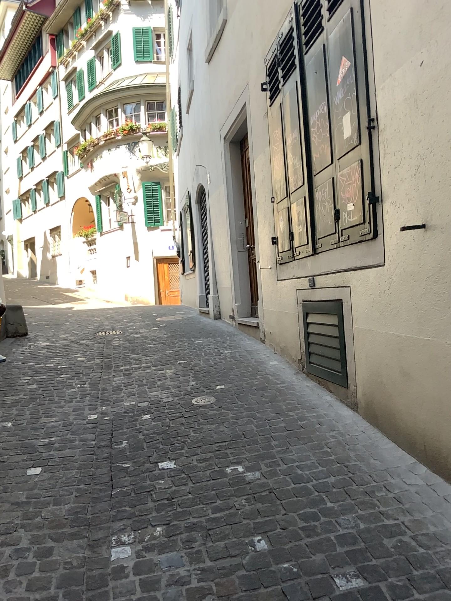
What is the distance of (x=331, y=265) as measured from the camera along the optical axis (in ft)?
12.2

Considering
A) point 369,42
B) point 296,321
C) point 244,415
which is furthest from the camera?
point 296,321

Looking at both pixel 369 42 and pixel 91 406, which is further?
pixel 91 406

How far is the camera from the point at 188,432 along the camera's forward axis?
3.34 metres

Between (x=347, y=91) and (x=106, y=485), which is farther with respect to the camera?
(x=347, y=91)

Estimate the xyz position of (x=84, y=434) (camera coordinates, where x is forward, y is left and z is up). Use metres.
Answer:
(3.40, 0.96, -0.92)

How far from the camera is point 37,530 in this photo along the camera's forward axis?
7.54ft

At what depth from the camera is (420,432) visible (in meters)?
2.65

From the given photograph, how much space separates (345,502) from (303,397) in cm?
152

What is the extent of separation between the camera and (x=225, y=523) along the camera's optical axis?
7.44ft

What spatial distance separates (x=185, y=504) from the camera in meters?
2.45

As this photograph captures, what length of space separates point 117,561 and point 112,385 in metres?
2.55

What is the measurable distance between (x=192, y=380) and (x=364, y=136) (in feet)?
8.30

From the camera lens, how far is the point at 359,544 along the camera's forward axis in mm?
2045

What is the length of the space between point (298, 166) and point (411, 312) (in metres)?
1.97

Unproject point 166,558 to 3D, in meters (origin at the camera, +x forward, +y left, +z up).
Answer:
(2.06, 0.25, -1.07)

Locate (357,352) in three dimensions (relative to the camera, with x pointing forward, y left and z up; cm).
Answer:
(336, -88, -36)

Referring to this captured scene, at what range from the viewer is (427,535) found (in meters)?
2.08

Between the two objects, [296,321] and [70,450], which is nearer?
[70,450]

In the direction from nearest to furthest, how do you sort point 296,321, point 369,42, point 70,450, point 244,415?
point 369,42 → point 70,450 → point 244,415 → point 296,321

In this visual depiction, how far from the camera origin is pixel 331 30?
3412 millimetres

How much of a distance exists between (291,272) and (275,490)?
2.46 meters

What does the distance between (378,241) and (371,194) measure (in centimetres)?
28
